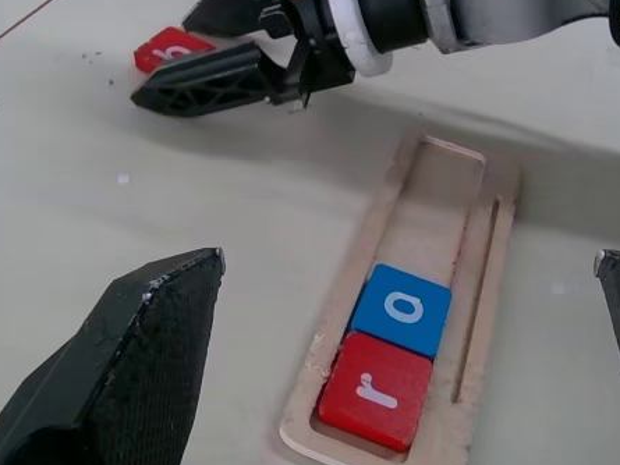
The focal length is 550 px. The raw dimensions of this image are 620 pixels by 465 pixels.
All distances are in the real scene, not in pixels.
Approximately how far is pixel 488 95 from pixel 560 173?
62 millimetres

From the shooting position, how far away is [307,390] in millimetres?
177

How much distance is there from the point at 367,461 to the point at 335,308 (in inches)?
2.10

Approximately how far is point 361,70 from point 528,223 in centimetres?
10.0

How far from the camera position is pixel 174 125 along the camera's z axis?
0.244 meters

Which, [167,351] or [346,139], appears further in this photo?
[346,139]

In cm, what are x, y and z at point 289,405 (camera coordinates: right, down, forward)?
(-0.6, 5.4, 17.3)

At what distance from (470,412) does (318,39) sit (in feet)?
0.518

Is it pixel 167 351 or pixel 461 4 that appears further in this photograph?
pixel 461 4

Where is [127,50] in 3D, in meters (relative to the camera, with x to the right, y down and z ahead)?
(-0.088, -0.088, 0.273)

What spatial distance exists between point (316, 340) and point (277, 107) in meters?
0.121

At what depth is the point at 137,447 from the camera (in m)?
0.070

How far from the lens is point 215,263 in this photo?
99 millimetres

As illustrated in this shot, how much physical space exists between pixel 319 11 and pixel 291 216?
0.085 m

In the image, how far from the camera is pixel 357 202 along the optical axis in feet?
0.756

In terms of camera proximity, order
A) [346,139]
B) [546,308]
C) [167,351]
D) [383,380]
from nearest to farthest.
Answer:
[167,351] → [383,380] → [546,308] → [346,139]

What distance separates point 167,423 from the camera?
3.05 inches

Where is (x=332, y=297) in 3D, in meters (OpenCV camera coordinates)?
(0.008, 0.024, 0.200)

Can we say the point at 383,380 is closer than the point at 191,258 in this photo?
No

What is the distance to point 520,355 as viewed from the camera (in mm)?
195

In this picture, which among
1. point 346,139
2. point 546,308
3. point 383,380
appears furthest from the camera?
point 346,139

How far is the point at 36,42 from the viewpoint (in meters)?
0.269

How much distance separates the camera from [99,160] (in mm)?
227
